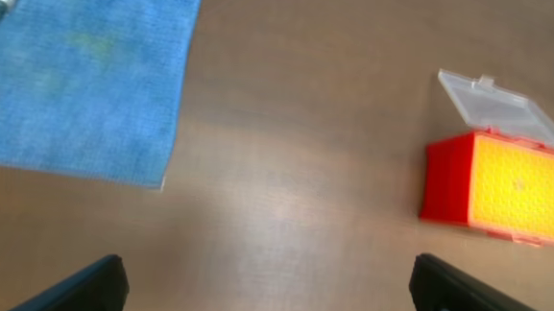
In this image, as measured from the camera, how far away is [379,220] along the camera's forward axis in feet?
1.013

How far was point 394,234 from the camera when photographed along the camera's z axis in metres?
0.311

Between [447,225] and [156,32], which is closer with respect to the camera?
[156,32]

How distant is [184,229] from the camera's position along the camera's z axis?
0.259m

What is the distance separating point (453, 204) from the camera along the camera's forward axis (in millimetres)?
283

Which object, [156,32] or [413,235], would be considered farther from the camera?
[413,235]

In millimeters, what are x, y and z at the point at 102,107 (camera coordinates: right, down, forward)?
(-146, -41, 253)

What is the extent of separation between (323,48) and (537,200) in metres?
0.242

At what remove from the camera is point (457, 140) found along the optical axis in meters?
0.298

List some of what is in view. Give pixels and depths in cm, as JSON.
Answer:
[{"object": "tip box", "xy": [503, 181], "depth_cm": 28.4}, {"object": "cloth", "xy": [75, 72], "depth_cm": 25.1}]

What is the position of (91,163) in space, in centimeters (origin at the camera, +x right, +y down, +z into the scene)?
(-15.1, 0.7, 24.5)

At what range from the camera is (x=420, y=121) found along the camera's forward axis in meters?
0.339

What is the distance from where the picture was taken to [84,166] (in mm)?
243

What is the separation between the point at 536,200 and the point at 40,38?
1.485 ft

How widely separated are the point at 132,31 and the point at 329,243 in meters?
0.261

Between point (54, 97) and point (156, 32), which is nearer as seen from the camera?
point (54, 97)

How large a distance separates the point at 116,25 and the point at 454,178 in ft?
1.086

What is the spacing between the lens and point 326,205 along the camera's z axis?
0.972 feet
